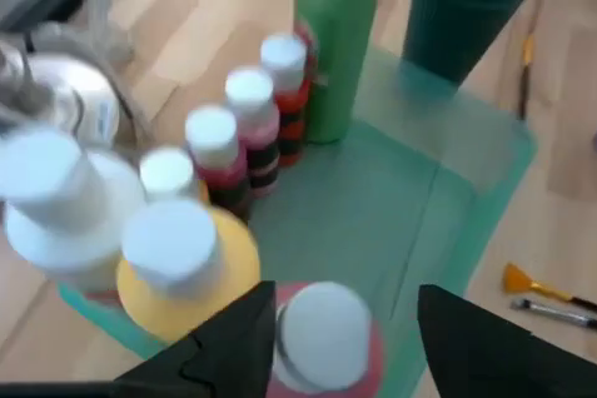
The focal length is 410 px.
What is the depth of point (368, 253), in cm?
29.7
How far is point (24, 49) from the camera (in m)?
0.309
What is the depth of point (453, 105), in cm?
29.5
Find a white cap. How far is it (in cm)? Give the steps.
Location: (327, 331)
Endpoints: (324, 282), (324, 389)
Span in pixels = 389 - 282 = 107 px
True span ~ 2.7 cm
Distance from the camera = focal length * true span / span in pixels = 410 * 2.7 / 107 = 10.3 cm
